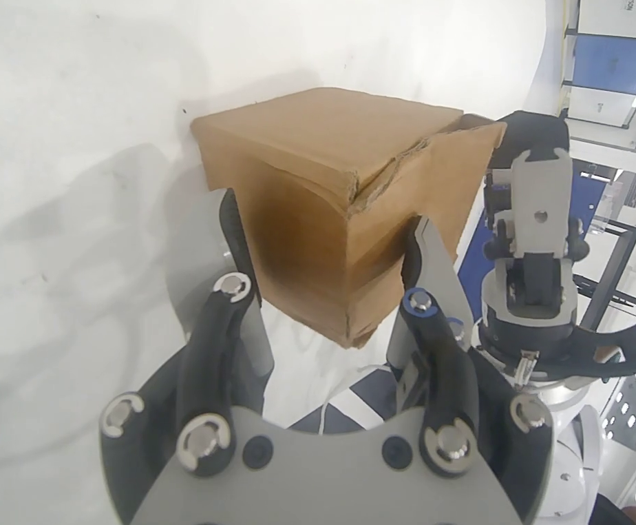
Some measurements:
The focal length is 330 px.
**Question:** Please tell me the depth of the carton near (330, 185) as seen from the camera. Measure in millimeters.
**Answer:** Approx. 96 millimeters.

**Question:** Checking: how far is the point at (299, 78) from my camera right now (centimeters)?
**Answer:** Approx. 16 centimeters.

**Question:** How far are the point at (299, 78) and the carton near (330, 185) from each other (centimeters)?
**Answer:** Approx. 10 centimeters.

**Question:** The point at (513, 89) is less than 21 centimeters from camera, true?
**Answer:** No.

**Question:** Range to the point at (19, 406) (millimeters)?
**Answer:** Approx. 125 millimeters.

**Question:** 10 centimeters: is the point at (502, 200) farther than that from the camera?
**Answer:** Yes.

